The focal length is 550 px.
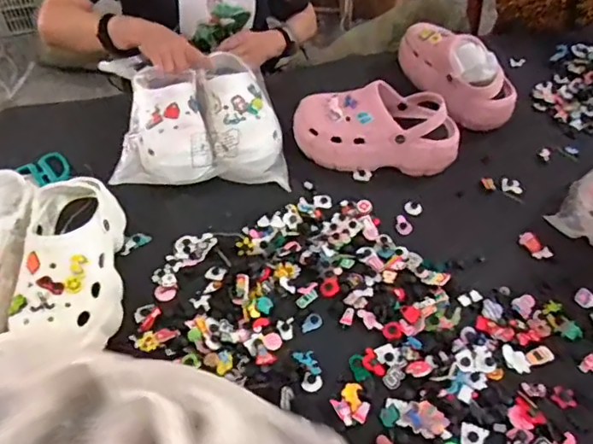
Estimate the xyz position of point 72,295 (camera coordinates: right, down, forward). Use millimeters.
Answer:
(-267, 87, 654)

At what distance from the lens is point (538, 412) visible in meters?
0.624

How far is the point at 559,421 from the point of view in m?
0.622

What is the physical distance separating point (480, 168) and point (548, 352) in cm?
31.4

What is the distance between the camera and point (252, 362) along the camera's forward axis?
0.665 metres

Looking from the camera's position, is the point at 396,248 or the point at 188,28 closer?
the point at 396,248

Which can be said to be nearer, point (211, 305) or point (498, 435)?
point (498, 435)

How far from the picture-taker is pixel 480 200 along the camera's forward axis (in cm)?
84.6

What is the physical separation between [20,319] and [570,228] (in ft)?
2.396

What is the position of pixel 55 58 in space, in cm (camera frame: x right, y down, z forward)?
(-97.1, -65.8, 220.7)

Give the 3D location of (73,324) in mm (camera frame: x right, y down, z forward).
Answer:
(-262, 121, 644)

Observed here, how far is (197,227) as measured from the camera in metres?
0.869

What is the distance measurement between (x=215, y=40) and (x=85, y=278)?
24.41 inches

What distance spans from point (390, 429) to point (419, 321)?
144 mm

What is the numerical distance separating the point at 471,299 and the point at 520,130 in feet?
1.190

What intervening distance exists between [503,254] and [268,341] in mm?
360

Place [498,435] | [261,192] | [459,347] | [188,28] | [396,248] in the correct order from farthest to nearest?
[188,28] → [261,192] → [396,248] → [459,347] → [498,435]

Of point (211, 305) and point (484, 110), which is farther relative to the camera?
point (484, 110)

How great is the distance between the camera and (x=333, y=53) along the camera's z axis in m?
1.441

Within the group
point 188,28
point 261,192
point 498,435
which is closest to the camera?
point 498,435

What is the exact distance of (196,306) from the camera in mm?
716

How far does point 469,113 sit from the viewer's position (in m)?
0.930

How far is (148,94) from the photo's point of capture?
873 millimetres
